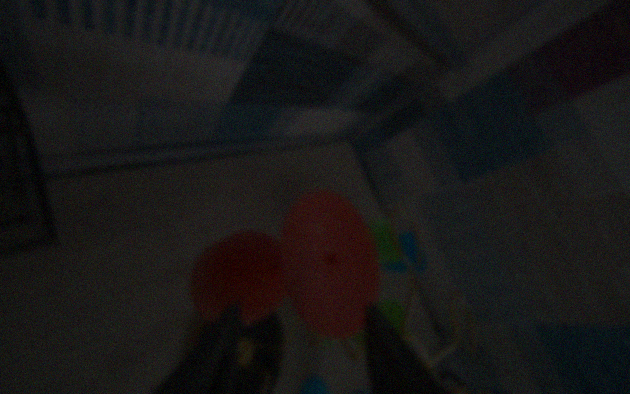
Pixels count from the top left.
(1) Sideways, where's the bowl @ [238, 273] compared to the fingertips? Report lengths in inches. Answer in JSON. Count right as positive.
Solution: {"right_in": -1.9}
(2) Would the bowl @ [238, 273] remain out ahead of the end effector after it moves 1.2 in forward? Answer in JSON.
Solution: {"estimate": true}
